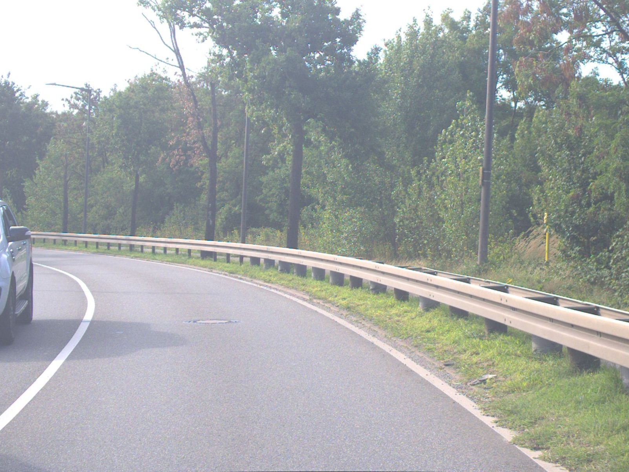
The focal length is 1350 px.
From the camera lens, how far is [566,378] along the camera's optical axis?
35.8 ft

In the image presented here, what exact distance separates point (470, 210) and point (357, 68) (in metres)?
8.33

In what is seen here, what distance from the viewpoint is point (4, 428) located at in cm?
1005

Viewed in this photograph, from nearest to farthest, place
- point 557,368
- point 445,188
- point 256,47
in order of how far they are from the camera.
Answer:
point 557,368 < point 256,47 < point 445,188

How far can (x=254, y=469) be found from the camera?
8.20 m

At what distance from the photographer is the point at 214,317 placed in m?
19.9

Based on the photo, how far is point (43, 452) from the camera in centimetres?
894

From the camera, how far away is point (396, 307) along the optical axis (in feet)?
63.7

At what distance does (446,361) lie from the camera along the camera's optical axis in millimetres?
13314

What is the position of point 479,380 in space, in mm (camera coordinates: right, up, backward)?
(1429, -1248, -11677)

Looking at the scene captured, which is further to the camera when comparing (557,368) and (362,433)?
(557,368)

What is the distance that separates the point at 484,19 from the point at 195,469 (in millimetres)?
55643

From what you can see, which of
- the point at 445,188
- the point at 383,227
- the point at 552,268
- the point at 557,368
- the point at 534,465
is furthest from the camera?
the point at 383,227

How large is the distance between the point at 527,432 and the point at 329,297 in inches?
555

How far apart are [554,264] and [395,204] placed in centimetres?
2193

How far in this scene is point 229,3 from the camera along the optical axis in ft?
111

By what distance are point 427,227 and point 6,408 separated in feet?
107

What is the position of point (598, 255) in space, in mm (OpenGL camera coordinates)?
(5069, -344, -23975)

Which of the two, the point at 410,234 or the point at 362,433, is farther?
the point at 410,234

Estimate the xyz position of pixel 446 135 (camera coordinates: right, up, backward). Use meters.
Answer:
(4.37, 3.29, -44.56)

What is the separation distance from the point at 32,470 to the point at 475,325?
8035 mm

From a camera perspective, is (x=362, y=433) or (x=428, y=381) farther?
(x=428, y=381)

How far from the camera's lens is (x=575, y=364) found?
11.4m
